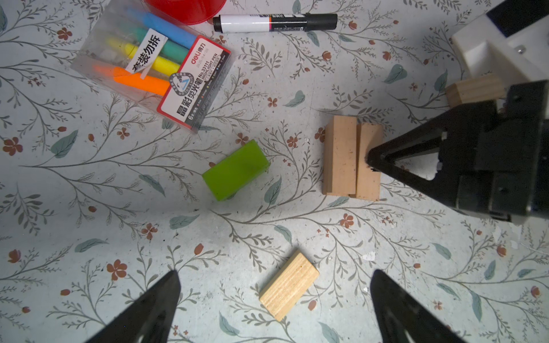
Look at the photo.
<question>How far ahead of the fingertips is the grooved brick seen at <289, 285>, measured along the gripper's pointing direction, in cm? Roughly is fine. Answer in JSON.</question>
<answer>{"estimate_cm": 6}</answer>
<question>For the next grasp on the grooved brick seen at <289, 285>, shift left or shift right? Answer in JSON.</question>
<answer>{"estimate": "right"}</answer>
